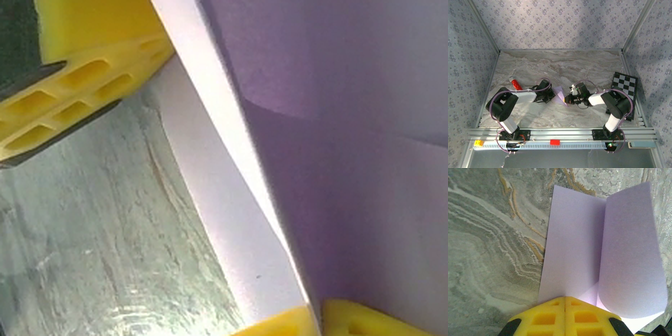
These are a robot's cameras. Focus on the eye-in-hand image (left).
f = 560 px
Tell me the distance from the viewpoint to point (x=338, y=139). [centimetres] Roughly 8.4 centimetres.
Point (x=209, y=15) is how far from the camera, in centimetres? Roughly 8.5 centimetres.
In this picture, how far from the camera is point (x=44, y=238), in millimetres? Roughly 277 millimetres.
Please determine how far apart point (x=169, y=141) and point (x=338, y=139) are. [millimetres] Roughly 78 millimetres.
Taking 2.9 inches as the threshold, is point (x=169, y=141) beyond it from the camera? Yep.
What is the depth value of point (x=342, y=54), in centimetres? Roughly 8.0 centimetres.
